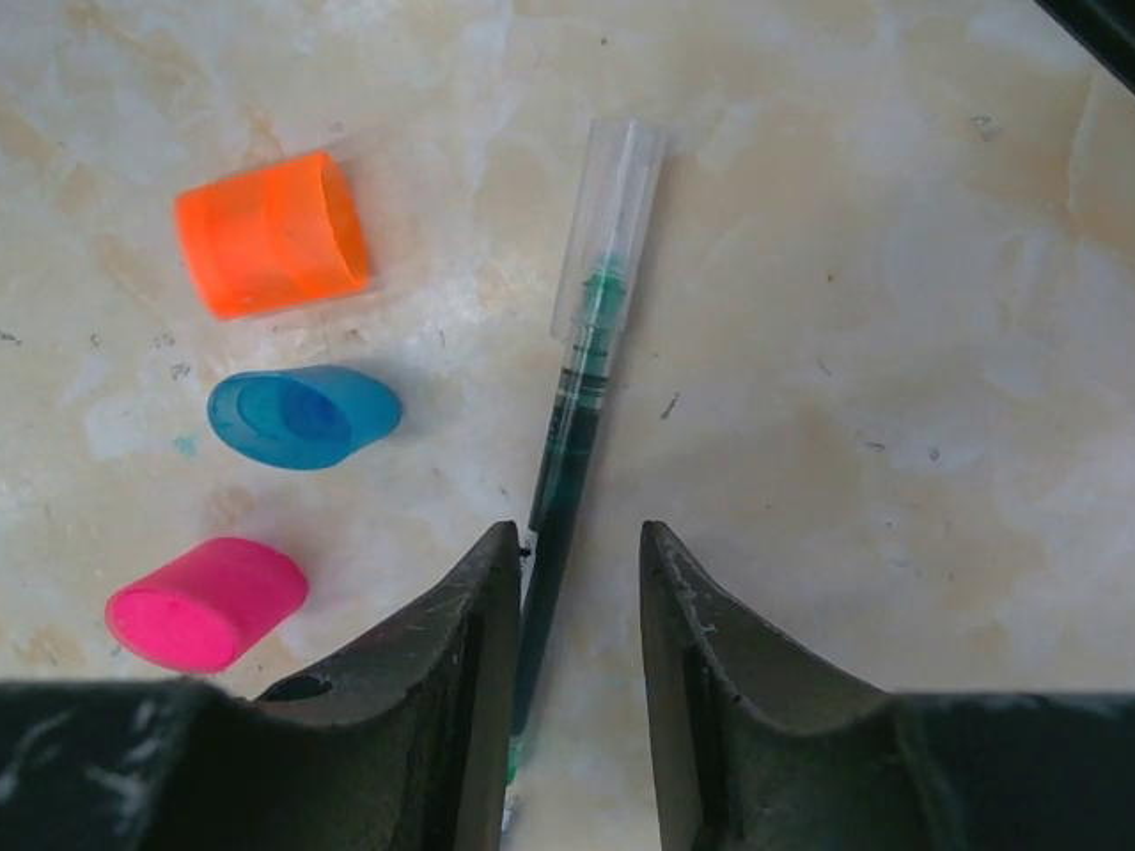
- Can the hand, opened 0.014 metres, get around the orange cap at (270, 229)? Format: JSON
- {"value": false}
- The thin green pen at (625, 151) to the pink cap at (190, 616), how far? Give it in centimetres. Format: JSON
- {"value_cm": 12.1}
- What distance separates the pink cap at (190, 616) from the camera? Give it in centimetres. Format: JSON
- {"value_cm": 14.0}
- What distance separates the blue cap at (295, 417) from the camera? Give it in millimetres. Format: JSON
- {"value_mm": 133}
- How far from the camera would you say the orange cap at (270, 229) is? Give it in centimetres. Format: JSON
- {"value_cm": 14.5}
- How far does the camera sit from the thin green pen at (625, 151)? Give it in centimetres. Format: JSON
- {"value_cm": 15.4}
